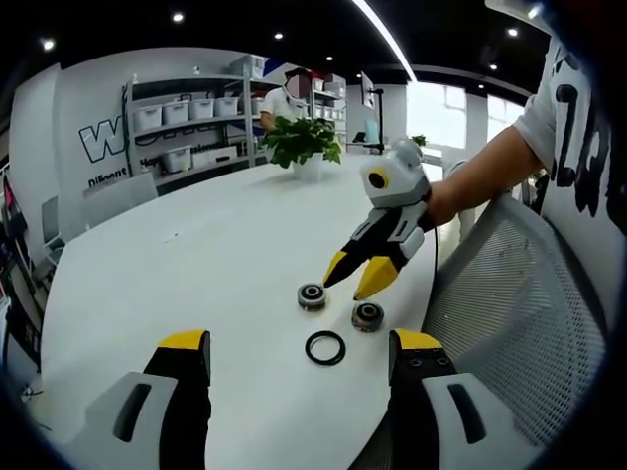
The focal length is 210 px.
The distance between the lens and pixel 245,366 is 19.8cm.
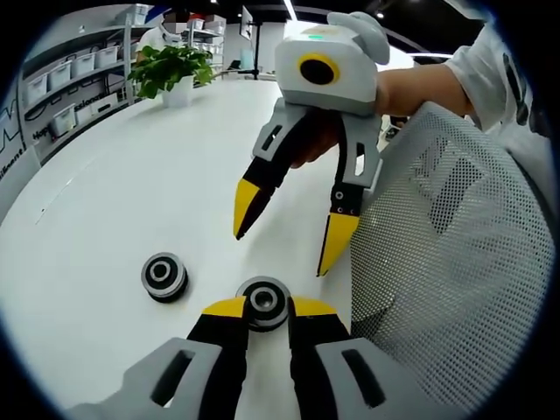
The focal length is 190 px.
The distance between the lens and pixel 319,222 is 21.0cm.
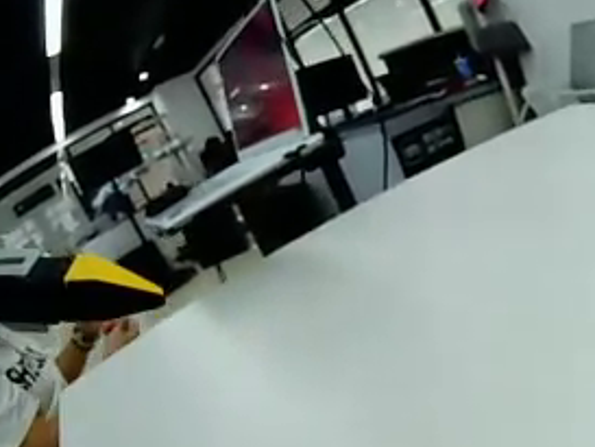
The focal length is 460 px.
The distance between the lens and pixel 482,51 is 226.0cm.
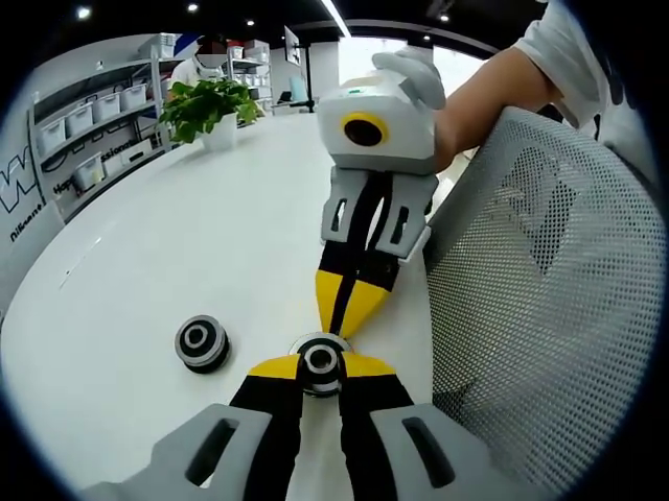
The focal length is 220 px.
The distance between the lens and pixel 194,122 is 54.4cm.
